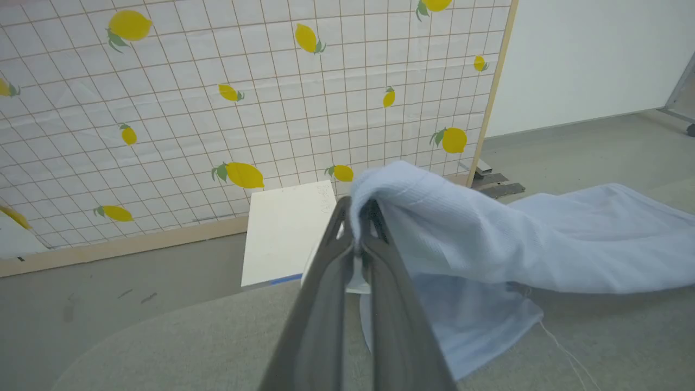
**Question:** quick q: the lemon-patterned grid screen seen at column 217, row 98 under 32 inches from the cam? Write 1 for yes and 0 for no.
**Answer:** 1

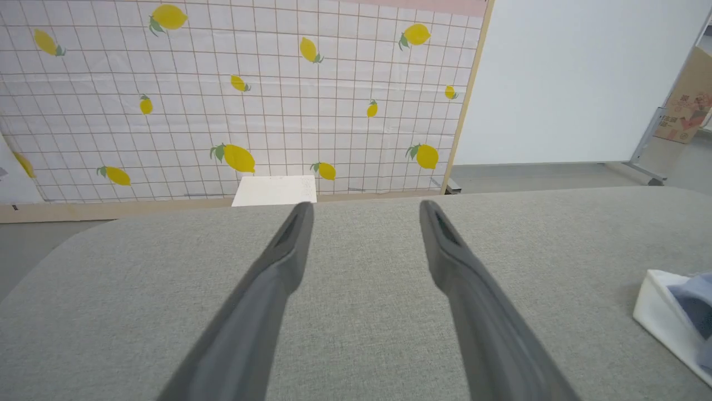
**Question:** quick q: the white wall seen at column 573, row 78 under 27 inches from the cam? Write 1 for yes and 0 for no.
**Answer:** 0

